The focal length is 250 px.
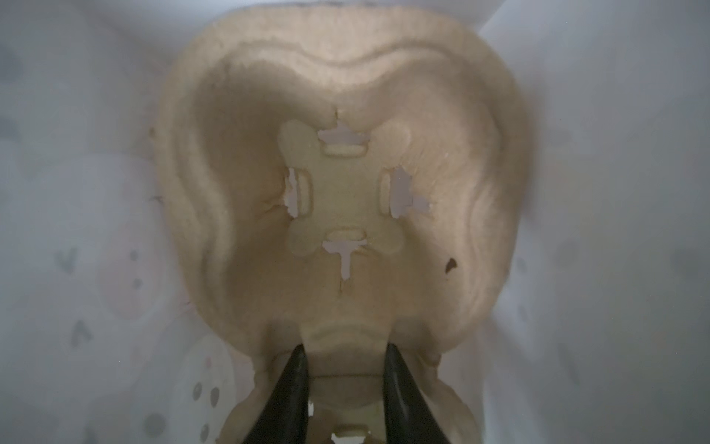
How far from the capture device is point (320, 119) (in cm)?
8.4

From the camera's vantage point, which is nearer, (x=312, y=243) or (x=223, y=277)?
(x=223, y=277)

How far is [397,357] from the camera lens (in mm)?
83

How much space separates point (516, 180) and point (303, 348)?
0.279ft

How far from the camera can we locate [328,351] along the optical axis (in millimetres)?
86

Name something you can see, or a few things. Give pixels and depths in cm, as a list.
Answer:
- pulp cup carrier (346,96): 7.2 cm

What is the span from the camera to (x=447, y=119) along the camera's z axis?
7.8 centimetres

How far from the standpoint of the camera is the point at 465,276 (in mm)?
84

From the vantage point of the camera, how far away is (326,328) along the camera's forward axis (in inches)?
3.44

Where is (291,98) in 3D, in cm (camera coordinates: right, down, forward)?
(-1.7, -3.3, 7.6)

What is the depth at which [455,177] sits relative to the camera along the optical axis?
0.08 metres

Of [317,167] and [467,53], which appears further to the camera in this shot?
[317,167]

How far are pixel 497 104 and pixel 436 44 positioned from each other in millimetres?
22

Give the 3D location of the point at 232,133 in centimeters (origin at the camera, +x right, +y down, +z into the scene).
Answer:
(-3.5, -2.3, 7.6)

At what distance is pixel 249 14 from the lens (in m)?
0.06

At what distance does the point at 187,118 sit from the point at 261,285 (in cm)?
5.7

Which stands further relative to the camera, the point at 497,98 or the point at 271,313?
the point at 271,313
